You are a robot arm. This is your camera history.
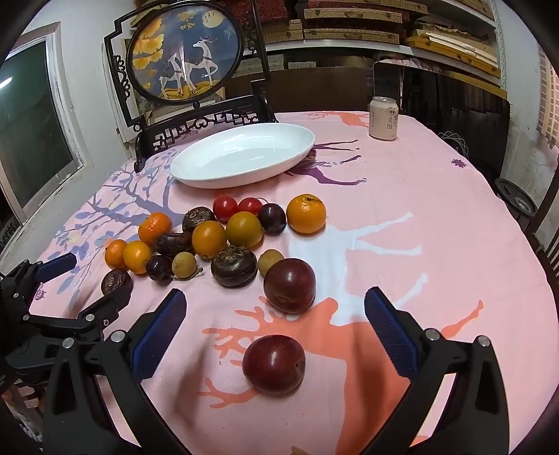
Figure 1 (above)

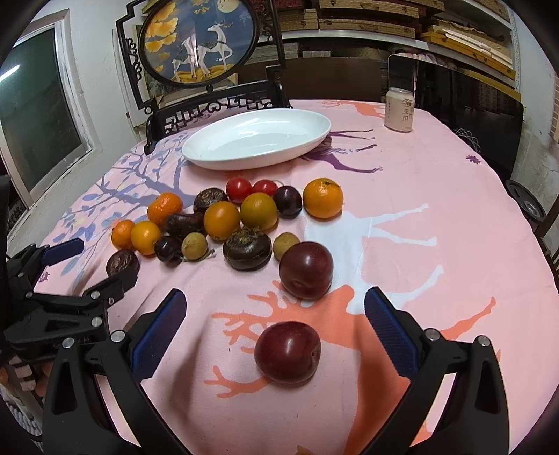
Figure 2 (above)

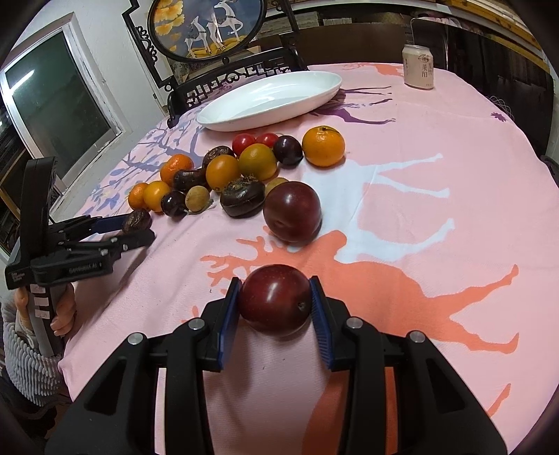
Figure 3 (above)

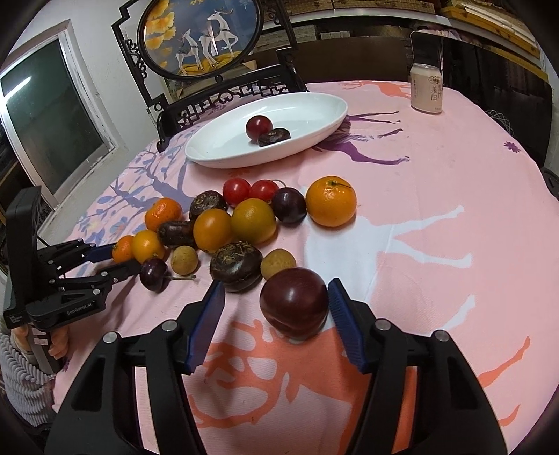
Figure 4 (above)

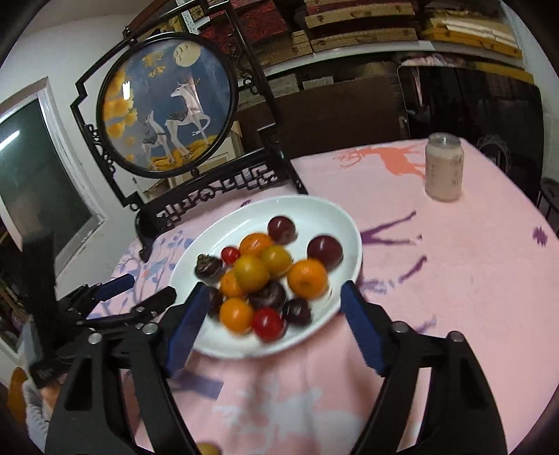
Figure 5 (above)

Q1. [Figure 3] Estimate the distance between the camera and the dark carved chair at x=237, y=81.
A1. 47.3 cm

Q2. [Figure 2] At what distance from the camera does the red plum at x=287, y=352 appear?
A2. 9.8 cm

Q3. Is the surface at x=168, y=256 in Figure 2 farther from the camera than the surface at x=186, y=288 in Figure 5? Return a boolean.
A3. false

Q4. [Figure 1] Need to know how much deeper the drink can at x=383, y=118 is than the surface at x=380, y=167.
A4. 6.0 cm

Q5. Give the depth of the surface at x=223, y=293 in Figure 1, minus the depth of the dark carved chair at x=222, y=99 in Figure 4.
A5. -28.1 cm

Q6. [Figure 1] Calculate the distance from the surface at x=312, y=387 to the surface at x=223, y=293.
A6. 10.8 cm

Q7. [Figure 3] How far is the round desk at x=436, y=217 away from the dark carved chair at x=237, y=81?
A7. 56.6 cm

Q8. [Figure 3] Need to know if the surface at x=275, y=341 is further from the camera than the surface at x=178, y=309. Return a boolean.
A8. false

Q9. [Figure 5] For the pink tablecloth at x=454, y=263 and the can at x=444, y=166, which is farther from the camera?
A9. the can

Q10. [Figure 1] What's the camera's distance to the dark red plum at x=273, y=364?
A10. 10.1 cm

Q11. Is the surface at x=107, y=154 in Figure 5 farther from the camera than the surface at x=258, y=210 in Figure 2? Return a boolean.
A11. true

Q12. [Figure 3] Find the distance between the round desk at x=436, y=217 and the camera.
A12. 12.5 cm

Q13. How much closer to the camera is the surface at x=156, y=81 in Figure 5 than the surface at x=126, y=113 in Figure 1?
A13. 12.2 cm

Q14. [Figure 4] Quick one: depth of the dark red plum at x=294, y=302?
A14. 10.2 cm

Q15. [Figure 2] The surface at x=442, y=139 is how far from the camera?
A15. 32.7 cm

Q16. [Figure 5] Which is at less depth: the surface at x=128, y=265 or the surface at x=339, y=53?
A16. the surface at x=128, y=265

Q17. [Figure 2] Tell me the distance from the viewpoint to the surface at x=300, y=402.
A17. 9.8 cm

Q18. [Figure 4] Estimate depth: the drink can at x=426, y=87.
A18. 24.0 cm

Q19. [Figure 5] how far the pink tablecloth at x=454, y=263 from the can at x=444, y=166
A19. 13.5 cm

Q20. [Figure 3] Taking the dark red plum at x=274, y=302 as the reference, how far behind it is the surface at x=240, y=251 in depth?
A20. 6.2 cm

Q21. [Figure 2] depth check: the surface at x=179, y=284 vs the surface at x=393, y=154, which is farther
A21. the surface at x=393, y=154

